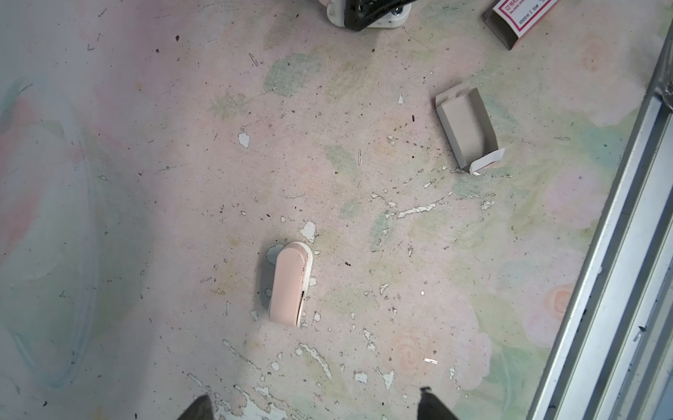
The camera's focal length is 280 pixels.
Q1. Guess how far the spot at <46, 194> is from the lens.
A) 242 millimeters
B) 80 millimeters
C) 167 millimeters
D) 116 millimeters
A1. A)

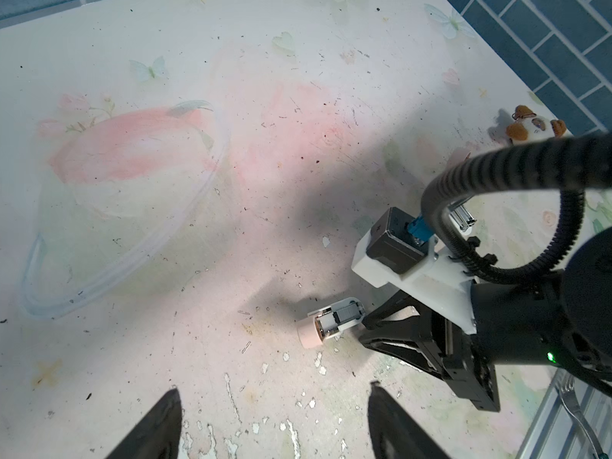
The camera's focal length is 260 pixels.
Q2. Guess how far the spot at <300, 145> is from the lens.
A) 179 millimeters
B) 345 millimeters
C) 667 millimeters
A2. B)

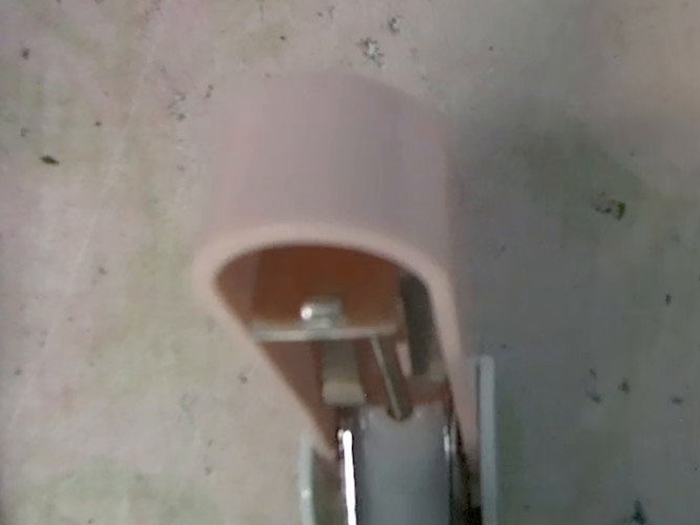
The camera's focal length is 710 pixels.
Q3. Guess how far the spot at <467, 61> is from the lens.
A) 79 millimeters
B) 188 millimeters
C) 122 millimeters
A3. C)

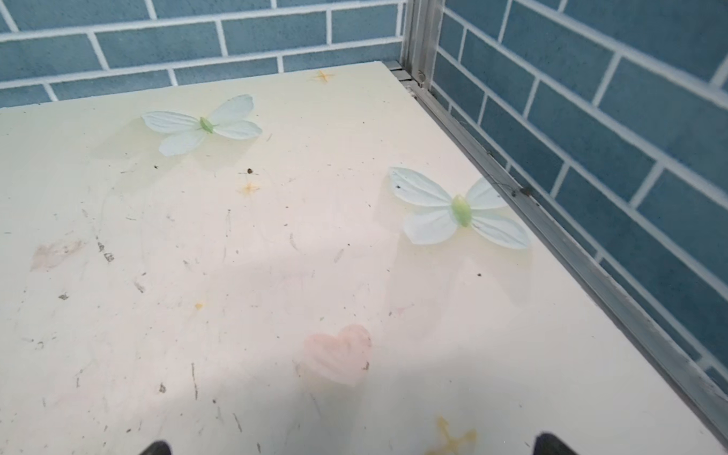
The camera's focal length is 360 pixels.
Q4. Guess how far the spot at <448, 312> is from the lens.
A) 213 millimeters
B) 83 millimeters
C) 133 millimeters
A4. A)

